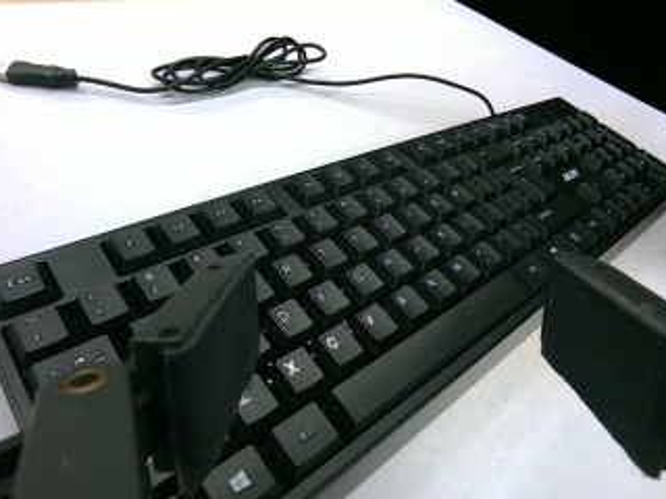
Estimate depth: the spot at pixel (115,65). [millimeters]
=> 311 mm
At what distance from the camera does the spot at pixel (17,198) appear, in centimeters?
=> 21.3 cm
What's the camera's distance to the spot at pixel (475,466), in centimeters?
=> 16.1 cm
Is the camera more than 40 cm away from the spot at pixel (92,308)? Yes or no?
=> No
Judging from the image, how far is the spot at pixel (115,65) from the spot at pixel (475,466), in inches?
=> 12.6 in
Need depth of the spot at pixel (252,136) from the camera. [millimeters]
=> 282 mm
